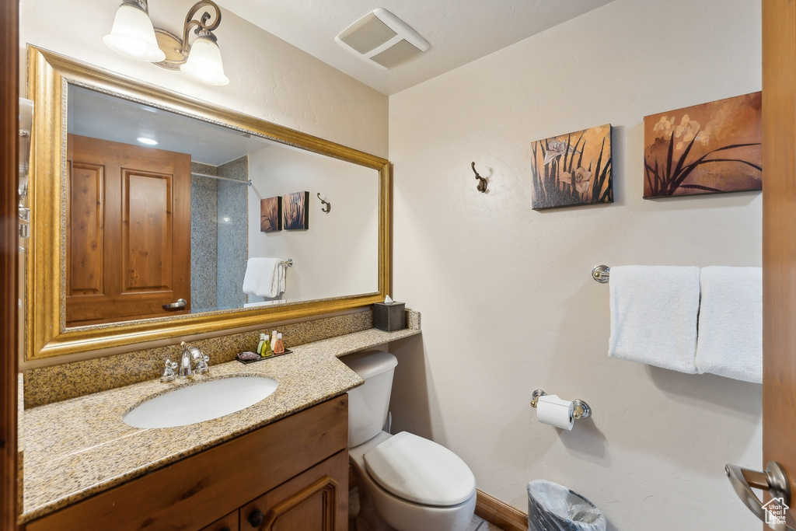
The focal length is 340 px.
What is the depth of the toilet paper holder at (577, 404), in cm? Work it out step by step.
Opposite edges: (531, 397), (591, 412)
Physical span ≈ 25.8 cm
Apparent span = √((591 − 531)² + (412 − 397)²) = 62 px
Distance = focal length × physical span ÷ apparent span = 340 × 25.8 ÷ 62 = 141.5 cm
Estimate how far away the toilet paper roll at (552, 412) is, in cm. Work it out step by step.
Opposite edges: (535, 409), (573, 409)
Physical span ≈ 15.4 cm
Apparent span = 573 − 535 = 38 px
Distance = focal length × physical span ÷ apparent span = 340 × 15.4 ÷ 38 = 137.8 cm
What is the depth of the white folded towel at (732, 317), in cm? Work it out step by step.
Opposite edges: (732, 266), (729, 377)
Physical span ≈ 34.3 cm
Apparent span = √((732 − 729)² + (377 − 266)²) = 111 px
Distance = focal length × physical span ÷ apparent span = 340 × 34.3 ÷ 111 = 105.1 cm
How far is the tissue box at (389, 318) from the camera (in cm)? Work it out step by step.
Opposite edges: (373, 316), (405, 316)
Physical span ≈ 18.6 cm
Apparent span = 405 − 373 = 32 px
Distance = focal length × physical span ÷ apparent span = 340 × 18.6 ÷ 32 = 197.6 cm
